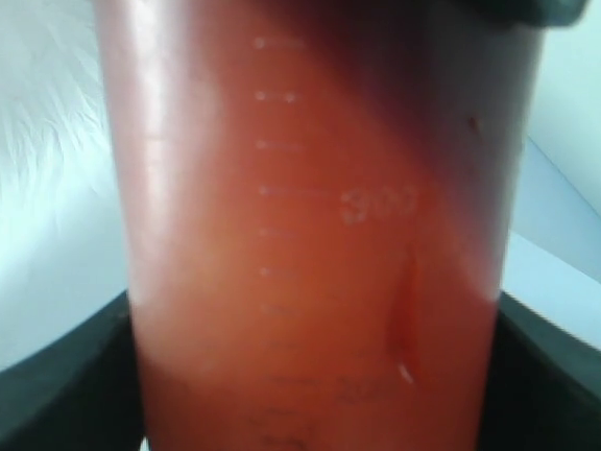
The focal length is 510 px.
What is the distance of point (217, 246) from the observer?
0.225 feet

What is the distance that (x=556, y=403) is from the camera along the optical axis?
7.7cm

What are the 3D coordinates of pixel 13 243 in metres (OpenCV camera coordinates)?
(-0.208, 0.013, 0.378)

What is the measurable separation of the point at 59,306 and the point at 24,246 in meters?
0.050

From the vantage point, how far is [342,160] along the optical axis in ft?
0.203

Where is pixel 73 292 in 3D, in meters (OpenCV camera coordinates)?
(-0.168, 0.049, 0.387)

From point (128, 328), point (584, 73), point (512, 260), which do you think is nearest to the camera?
point (128, 328)

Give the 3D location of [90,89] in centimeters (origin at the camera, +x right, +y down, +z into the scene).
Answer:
(-15.6, -10.1, 37.9)

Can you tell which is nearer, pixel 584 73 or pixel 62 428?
pixel 62 428

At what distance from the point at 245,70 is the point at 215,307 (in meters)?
0.033

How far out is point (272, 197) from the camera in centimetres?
6.4

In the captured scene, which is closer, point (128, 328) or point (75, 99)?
point (128, 328)

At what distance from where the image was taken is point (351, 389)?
0.244ft

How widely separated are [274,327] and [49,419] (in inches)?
1.27

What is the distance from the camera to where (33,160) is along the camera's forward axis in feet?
1.236

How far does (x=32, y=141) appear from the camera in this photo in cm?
37.6

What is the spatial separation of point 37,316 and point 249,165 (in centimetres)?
38.2

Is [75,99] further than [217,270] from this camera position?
Yes

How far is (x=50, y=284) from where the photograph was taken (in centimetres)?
38.4

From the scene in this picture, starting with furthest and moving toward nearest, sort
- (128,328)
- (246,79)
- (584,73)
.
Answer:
(584,73), (128,328), (246,79)

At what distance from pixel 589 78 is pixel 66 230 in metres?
0.377

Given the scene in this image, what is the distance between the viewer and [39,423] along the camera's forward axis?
6.9 cm

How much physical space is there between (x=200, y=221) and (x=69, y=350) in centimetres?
3.5
